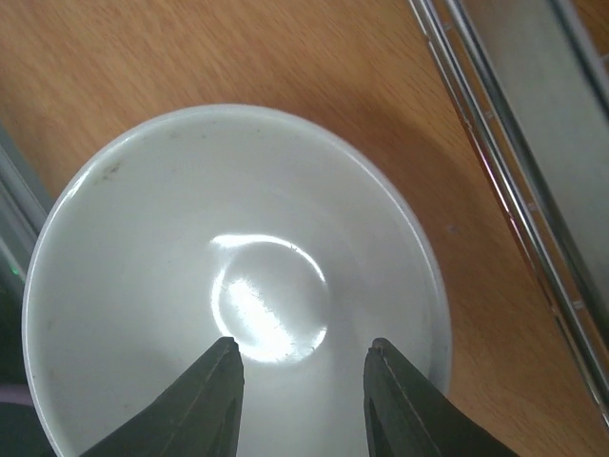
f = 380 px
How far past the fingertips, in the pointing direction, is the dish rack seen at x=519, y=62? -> 7.0 centimetres
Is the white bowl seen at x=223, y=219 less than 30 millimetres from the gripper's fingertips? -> no
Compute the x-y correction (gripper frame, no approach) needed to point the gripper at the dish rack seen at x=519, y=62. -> right: 7.4 centimetres, then up: 6.7 centimetres
